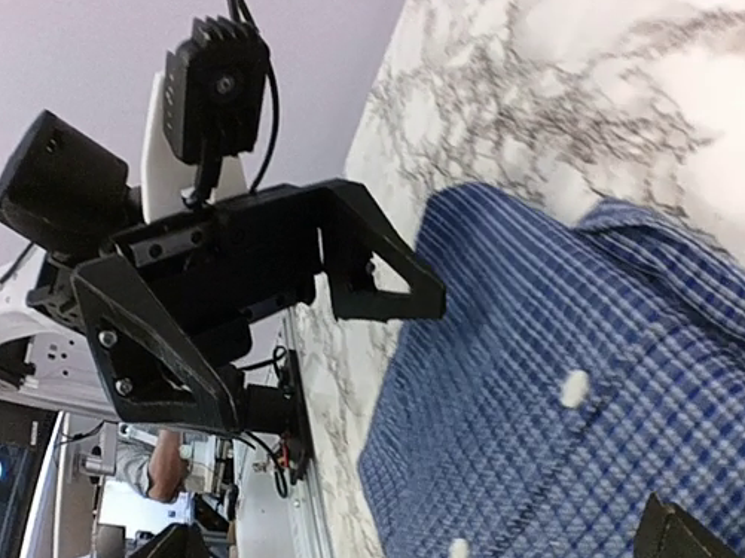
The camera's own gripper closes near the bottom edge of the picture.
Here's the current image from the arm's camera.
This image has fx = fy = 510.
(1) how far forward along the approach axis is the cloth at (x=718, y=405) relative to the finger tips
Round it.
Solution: About 3 cm, forward only.
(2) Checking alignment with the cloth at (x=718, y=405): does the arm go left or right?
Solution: Pretty sure it's right.
